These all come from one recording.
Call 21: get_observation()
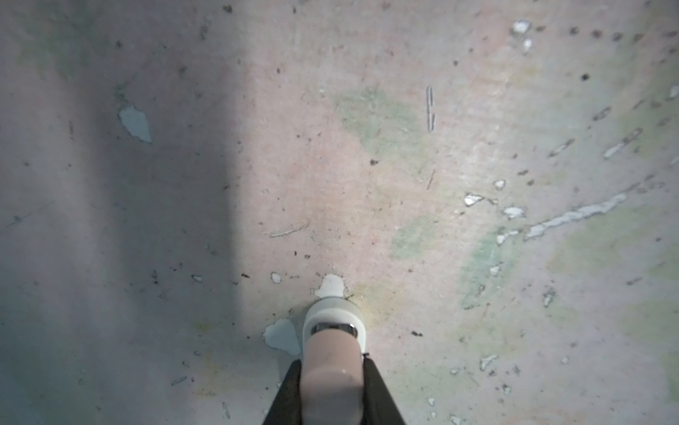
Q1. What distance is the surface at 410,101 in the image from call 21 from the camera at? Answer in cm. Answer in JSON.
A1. {"result_cm": 7.7}

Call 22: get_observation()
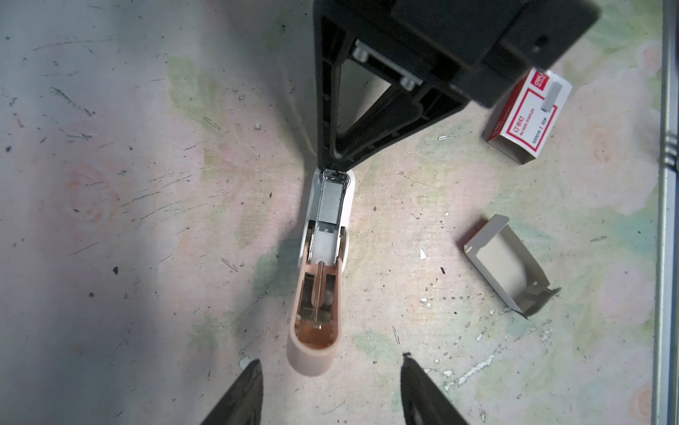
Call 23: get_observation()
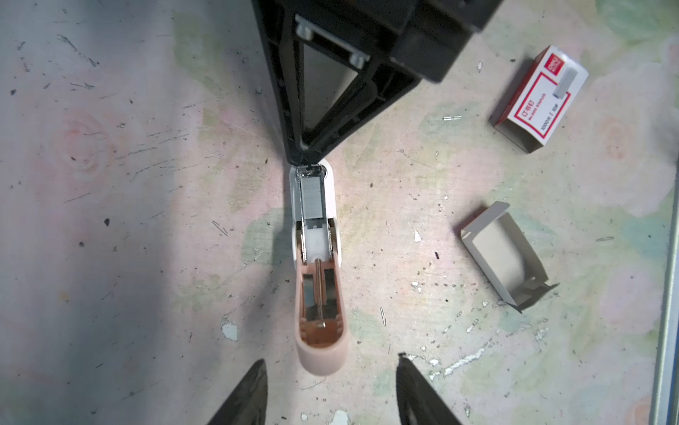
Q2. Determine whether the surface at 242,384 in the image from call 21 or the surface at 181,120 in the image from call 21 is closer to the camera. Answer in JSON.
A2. {"result": "surface at 181,120 in the image from call 21"}

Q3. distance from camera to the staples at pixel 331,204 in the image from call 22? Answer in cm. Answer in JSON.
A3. {"result_cm": 14.5}

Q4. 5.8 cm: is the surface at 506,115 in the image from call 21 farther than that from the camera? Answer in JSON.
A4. {"result": true}

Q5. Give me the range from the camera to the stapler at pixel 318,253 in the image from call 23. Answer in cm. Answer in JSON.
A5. {"result_cm": 13.5}

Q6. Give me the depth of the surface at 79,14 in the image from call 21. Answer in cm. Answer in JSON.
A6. {"result_cm": 7.5}

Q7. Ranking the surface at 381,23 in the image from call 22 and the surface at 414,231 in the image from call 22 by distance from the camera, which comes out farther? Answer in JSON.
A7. {"result": "surface at 414,231 in the image from call 22"}

